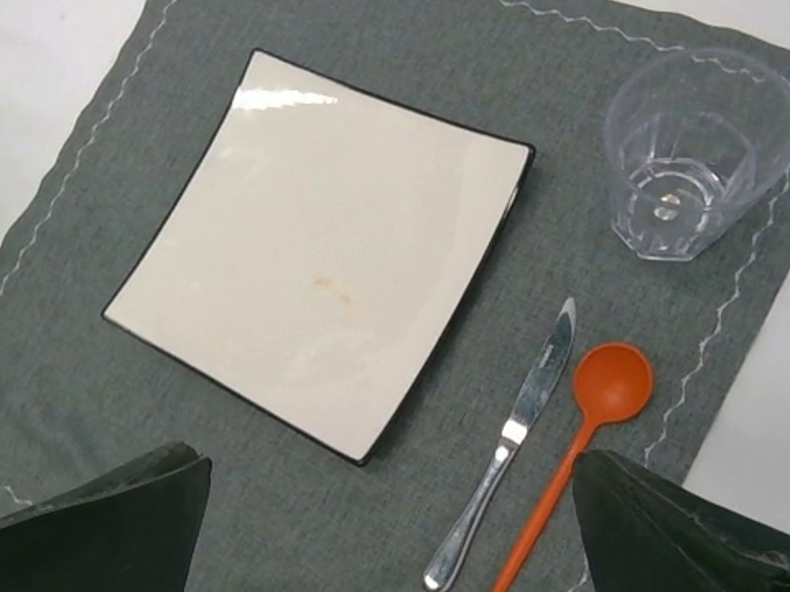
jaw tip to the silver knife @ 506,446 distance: 9.0 in
